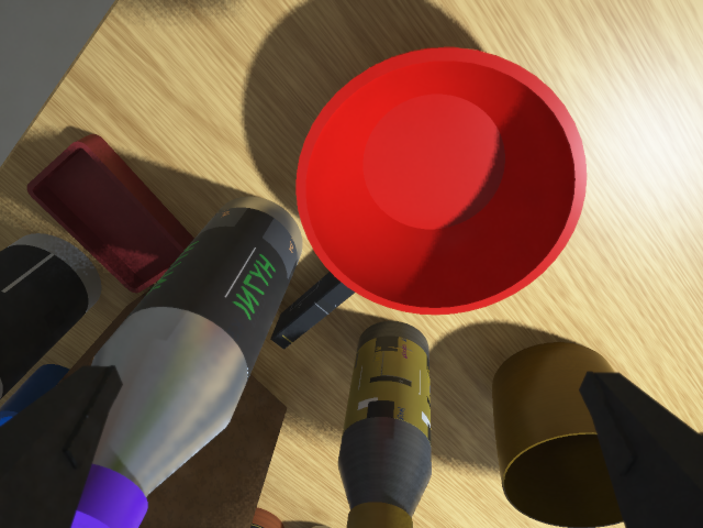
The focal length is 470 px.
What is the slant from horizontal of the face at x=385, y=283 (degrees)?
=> 77°
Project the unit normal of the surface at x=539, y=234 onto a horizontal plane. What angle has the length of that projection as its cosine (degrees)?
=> 16°
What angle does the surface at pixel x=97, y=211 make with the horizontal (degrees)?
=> 0°
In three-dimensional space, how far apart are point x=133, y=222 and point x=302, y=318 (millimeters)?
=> 118 millimeters
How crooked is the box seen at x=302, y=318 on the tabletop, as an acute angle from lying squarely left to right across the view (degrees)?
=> 47°
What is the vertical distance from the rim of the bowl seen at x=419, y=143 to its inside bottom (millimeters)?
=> 43 millimeters
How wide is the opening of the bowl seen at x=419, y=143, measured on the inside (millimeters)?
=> 112 millimeters
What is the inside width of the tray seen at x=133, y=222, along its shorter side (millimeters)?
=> 48 millimeters
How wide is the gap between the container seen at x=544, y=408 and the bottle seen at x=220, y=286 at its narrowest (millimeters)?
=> 146 millimeters
